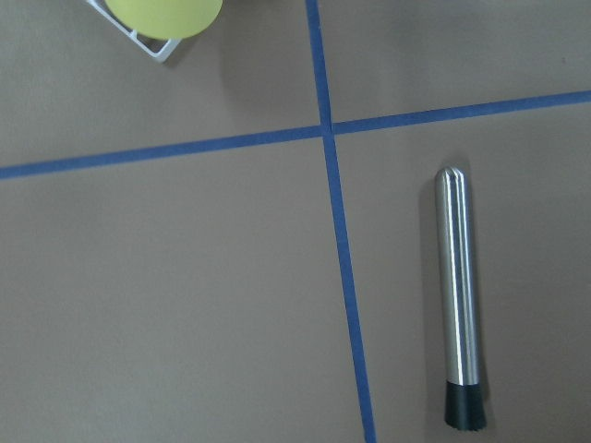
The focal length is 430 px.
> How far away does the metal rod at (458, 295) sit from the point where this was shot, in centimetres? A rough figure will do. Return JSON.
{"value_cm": 36}
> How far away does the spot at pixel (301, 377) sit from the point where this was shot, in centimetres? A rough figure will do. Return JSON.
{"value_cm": 37}
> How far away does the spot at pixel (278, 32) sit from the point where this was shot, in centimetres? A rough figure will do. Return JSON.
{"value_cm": 35}
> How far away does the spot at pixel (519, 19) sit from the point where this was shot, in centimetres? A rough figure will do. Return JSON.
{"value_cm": 36}
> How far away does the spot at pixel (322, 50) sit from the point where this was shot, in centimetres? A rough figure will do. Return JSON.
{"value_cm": 35}
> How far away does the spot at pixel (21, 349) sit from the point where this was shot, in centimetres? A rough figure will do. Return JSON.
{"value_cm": 36}
